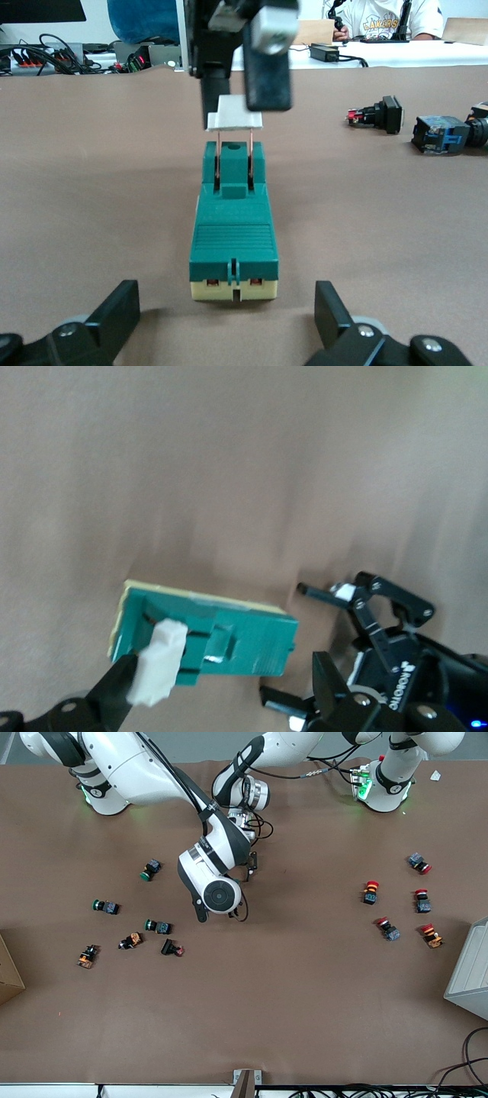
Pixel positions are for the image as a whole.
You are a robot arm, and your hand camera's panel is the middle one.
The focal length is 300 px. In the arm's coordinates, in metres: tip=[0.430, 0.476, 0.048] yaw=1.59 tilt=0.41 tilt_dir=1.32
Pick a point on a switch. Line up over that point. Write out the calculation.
Switch: at (210, 641)
Where the gripper would land: (214, 638)
Error right in the image: about -0.002 m
Error up in the image: about -0.001 m
Image right, in the arm's axes = (cos(yaw), sin(yaw)) = (cos(1.59), sin(1.59)) = (-0.019, 1.000)
Image up, in the arm's axes = (-sin(yaw), cos(yaw)) = (-1.000, -0.019)
Move = error right * image right + error up * image up = -0.002 * (-0.019, 1.000) + (-0.001) * (-1.000, -0.019) = (0.001, -0.002) m
Target = tip + move = (0.430, 0.476) + (0.001, -0.002) = (0.431, 0.474) m
Distance to move = sqrt(0.001^2 + (-0.002)^2) = 0.002 m
Already lined up (within 0.02 m)? 0.002 < 0.02, so yes
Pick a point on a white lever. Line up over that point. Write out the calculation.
White lever: at (155, 663)
Where the gripper would land: (214, 638)
Error right in the image: about -0.038 m
Error up in the image: about 0.015 m (measured parallel to the ground, though from here the point appears below the landing spot)
Image right, in the arm's axes = (cos(yaw), sin(yaw)) = (cos(1.59), sin(1.59)) = (-0.019, 1.000)
Image up, in the arm's axes = (-sin(yaw), cos(yaw)) = (-1.000, -0.019)
Move = error right * image right + error up * image up = -0.038 * (-0.019, 1.000) + 0.015 * (-1.000, -0.019) = (-0.014, -0.038) m
Target = tip + move = (0.430, 0.476) + (-0.014, -0.038) = (0.416, 0.438) m
Distance to move = sqrt((-0.014)^2 + (-0.038)^2) = 0.040 m
Already lined up (within 0.02 m)? 0.040 >= 0.02, so no
